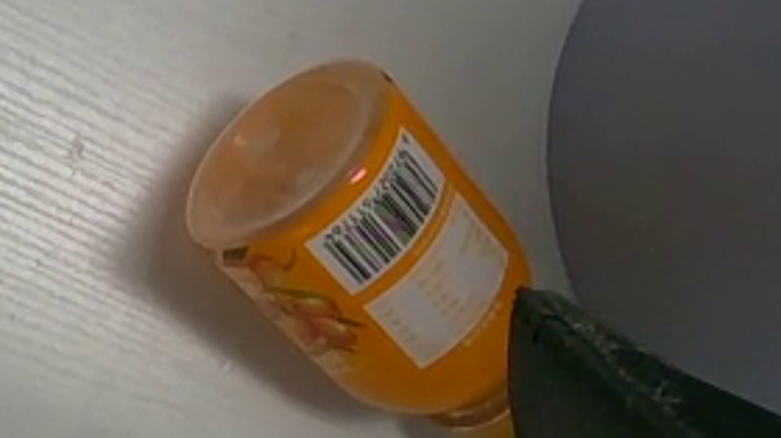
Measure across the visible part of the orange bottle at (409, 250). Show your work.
Physical size ≈ 5.8 cm
Endpoints: (304, 349), (475, 189)
Apparent size = √((475 − 304)² + (349 − 189)²) = 234 px
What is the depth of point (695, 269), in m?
0.304
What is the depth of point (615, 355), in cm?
11.5
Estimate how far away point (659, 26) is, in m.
0.327
